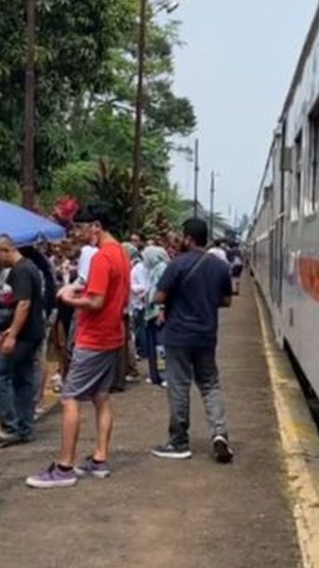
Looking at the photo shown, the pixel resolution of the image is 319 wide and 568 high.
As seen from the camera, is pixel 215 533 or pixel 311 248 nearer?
pixel 215 533

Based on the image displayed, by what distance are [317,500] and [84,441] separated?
2.34 metres

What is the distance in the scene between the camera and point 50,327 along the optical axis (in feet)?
36.8

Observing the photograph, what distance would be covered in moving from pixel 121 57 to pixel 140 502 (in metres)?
30.3

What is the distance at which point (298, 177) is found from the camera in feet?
33.9

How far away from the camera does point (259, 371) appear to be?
13.4 m

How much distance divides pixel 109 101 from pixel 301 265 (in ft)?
108

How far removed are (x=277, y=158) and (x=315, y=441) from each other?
7.54m

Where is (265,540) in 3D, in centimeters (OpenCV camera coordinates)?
(55, 132, 570)

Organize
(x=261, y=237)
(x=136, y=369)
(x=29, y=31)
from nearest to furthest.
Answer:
(x=136, y=369)
(x=29, y=31)
(x=261, y=237)

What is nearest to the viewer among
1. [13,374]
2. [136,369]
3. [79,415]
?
[79,415]

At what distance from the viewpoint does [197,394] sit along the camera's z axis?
1110 cm

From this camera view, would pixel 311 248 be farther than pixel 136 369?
No

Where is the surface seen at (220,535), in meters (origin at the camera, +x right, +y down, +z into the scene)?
(0.32, 1.31, 5.77)

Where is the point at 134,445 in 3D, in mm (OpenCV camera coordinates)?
(-187, 1203, 8232)

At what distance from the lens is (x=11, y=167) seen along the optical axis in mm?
20084

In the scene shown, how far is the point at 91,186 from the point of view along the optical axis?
92.5ft

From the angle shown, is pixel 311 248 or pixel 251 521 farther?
pixel 311 248

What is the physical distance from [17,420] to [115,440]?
2.51 ft

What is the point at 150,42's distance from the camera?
146 ft

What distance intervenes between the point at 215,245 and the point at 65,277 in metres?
5.27

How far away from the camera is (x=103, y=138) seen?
139 feet

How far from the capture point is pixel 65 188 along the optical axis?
33657 mm
